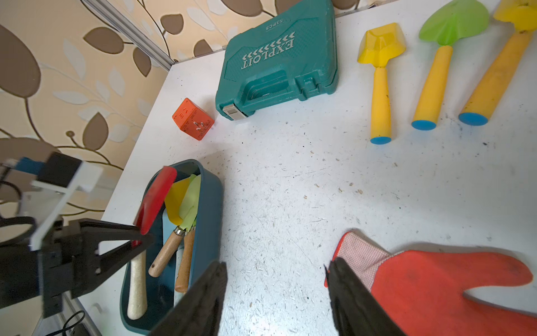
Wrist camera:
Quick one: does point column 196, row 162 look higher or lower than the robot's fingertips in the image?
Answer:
higher
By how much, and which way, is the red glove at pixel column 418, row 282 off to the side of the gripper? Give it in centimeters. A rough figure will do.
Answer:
14 cm to the right
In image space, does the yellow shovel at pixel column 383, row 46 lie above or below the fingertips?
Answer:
above
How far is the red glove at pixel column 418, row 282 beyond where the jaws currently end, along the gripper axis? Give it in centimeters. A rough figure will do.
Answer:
about 6 cm
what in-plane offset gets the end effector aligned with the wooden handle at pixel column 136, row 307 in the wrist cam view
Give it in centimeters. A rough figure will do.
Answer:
20 cm to the left / 21 cm down
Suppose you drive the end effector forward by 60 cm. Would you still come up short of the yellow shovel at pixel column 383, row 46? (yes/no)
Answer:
no
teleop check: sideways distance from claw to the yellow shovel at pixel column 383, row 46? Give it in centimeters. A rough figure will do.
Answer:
16 cm to the right
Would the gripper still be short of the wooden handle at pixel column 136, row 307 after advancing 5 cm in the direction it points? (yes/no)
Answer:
yes
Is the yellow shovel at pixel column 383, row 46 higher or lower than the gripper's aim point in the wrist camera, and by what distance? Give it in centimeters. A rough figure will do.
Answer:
11 cm up
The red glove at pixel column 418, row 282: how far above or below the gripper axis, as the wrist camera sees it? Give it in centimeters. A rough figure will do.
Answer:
10 cm down
